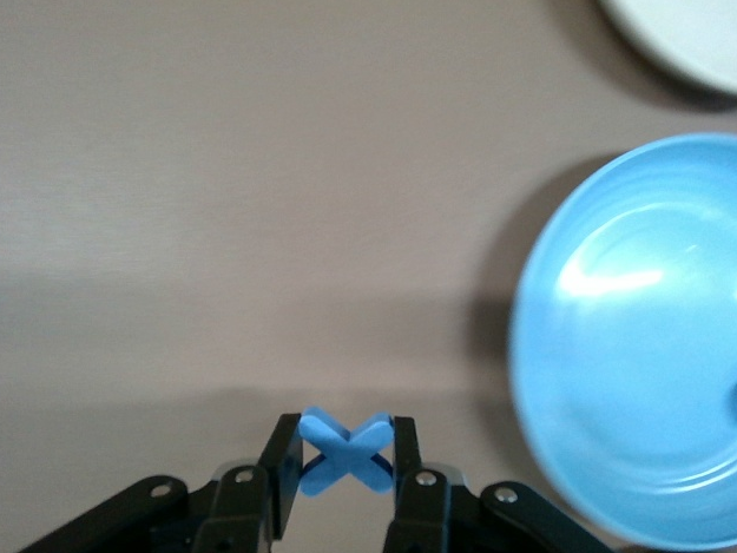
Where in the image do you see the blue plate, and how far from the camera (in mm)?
(632, 349), 233 mm

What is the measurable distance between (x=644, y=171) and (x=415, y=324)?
0.14 m

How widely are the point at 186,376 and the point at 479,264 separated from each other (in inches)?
5.87

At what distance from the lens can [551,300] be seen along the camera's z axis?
0.729 feet

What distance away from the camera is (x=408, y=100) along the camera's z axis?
22.3 centimetres

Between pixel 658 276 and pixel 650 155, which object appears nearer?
pixel 650 155

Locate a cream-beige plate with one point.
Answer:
(691, 38)

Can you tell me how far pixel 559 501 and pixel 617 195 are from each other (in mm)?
159

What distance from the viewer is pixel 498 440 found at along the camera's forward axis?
0.23m

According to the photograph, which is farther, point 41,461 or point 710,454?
point 710,454

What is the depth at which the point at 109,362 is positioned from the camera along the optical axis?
205 millimetres

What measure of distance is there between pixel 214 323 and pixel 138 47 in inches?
5.09

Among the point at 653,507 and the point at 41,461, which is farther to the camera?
the point at 653,507

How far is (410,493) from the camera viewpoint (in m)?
0.11

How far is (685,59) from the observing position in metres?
0.22

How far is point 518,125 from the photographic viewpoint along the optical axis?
230 mm

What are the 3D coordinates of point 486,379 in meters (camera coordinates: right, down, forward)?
(0.059, 0.052, 0.228)

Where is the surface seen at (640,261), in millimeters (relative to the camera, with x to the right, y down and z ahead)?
(141, -8, 234)

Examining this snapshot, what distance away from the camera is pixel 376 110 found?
221 mm
